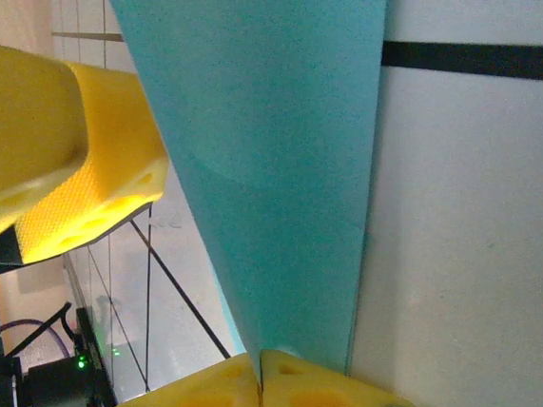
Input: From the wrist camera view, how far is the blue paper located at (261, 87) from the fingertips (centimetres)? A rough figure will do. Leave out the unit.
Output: 7
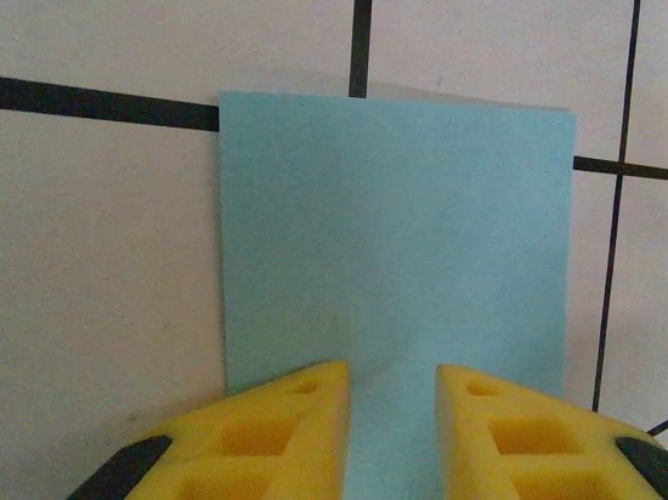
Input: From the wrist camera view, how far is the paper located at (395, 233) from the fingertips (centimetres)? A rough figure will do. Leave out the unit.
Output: 3
